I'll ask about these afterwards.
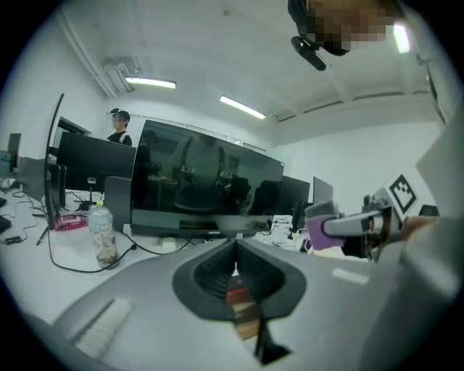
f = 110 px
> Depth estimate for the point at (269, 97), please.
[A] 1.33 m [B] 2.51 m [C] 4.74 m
B
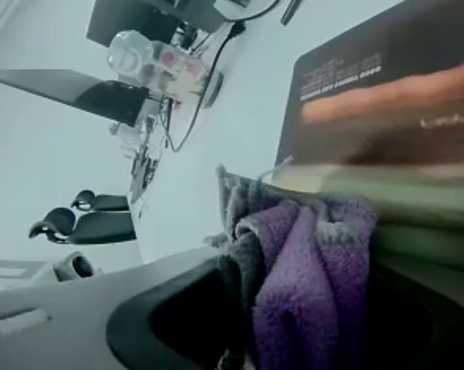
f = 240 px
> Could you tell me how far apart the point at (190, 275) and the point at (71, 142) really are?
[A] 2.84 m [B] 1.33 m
A
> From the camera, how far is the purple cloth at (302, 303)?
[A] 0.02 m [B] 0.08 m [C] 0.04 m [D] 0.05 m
B
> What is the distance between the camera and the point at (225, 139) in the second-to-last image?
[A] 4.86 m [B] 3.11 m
B
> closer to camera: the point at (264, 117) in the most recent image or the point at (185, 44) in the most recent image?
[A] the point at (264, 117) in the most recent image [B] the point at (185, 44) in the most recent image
A
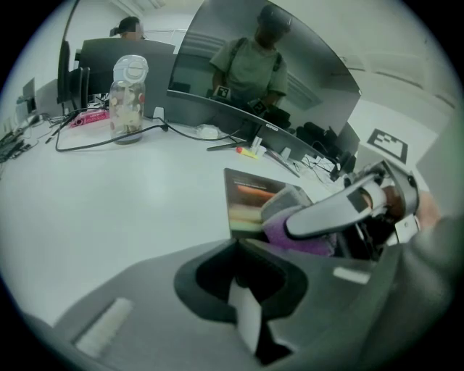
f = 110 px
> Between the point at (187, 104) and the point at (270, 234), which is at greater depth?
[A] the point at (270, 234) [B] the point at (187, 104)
B
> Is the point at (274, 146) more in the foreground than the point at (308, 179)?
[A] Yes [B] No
B
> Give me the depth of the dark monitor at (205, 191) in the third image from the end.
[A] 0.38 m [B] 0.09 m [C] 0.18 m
A
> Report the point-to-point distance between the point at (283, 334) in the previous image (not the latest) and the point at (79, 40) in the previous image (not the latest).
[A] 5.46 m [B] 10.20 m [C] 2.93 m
C
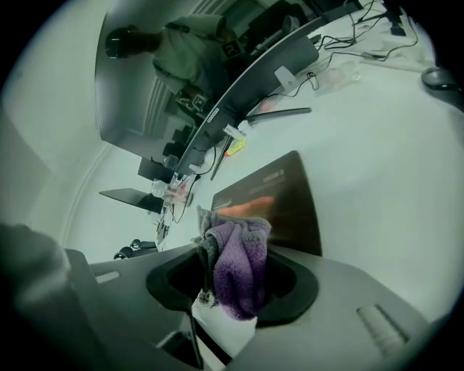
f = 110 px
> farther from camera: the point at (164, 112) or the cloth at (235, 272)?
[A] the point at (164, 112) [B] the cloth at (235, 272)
A
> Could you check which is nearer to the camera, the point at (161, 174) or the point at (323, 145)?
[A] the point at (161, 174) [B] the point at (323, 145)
B
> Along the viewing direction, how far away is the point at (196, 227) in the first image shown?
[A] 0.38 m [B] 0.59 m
A
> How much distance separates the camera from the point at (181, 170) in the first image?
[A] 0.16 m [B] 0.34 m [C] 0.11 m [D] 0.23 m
B
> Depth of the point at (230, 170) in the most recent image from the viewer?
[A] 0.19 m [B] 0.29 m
B
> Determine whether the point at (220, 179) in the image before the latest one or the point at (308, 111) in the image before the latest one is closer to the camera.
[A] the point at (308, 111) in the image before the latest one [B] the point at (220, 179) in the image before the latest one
B
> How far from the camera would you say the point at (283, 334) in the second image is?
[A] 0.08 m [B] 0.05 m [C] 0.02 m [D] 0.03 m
A
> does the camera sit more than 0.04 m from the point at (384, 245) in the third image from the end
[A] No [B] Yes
B
